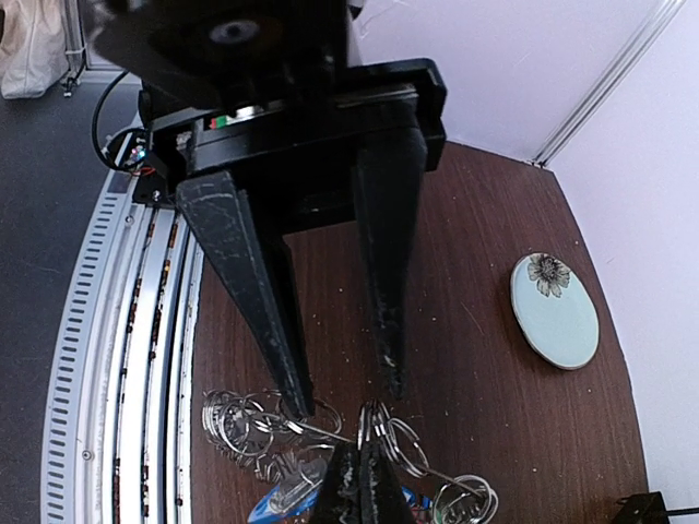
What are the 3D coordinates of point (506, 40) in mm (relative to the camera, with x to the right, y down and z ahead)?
(277, -397, 557)

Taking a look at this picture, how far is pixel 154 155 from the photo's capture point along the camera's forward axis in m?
0.109

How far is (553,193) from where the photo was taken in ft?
2.360

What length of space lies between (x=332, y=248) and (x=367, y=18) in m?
0.389

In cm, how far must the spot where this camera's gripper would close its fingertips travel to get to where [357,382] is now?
31.1

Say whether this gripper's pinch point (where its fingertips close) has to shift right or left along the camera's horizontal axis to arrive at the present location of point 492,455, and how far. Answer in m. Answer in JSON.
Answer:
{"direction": "right", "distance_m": 0.167}

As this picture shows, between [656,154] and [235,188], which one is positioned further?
[656,154]

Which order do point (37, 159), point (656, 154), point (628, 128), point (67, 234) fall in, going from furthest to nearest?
1. point (628, 128)
2. point (656, 154)
3. point (37, 159)
4. point (67, 234)

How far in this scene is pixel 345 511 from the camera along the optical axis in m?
0.061

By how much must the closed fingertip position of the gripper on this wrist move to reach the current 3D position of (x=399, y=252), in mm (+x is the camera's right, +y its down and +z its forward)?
(11, -56, 9)

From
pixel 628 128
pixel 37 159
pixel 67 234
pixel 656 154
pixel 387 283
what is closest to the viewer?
pixel 387 283

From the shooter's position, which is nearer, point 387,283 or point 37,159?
point 387,283

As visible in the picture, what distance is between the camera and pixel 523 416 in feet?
1.405

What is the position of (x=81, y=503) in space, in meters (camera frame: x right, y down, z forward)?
(-0.260, 0.234, 0.231)

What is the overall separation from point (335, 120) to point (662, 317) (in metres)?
0.679

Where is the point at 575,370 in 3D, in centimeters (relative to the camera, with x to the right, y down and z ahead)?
(34.7, 17.6, 49.5)

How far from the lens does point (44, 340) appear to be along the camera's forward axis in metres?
0.293

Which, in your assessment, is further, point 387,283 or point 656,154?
point 656,154

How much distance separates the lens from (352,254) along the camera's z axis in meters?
0.474

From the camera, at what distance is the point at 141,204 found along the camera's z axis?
40.9cm

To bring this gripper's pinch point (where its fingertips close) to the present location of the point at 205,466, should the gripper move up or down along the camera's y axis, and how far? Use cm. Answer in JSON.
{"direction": "down", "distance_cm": 14.5}

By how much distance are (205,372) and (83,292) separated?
0.554 ft

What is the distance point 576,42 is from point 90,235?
860 millimetres

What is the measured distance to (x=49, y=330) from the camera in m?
0.300

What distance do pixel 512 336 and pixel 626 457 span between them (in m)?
0.320

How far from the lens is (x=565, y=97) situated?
0.665 meters
